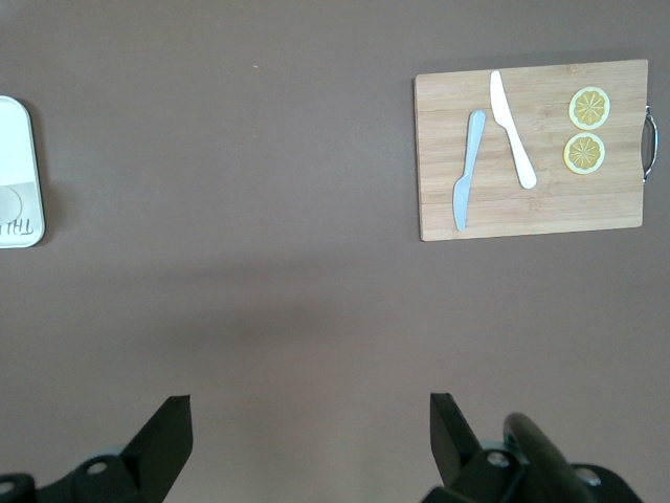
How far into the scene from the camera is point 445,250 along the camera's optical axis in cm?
61.9

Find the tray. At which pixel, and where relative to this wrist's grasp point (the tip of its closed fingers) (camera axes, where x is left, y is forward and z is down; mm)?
[16, 125], offset (462, 427, -248)

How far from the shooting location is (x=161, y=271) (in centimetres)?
62.6

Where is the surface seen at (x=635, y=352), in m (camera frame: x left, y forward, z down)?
(-0.476, 0.639, 0.158)

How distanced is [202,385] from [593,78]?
75.1cm

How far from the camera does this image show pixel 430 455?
66.4 centimetres

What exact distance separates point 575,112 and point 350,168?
336 mm

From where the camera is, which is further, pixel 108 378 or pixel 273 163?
pixel 108 378

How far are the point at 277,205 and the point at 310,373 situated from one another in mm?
269

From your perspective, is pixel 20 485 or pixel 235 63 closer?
pixel 20 485

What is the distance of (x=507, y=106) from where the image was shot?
580 mm

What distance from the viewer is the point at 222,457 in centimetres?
66.6

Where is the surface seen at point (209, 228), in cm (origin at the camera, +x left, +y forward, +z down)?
(19.4, 61.7, -3.7)

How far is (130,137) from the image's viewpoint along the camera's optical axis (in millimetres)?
599

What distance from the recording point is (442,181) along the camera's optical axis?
594 mm

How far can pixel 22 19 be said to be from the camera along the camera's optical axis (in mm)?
577

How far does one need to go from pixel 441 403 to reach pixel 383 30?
572mm

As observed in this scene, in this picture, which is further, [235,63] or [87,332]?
[87,332]
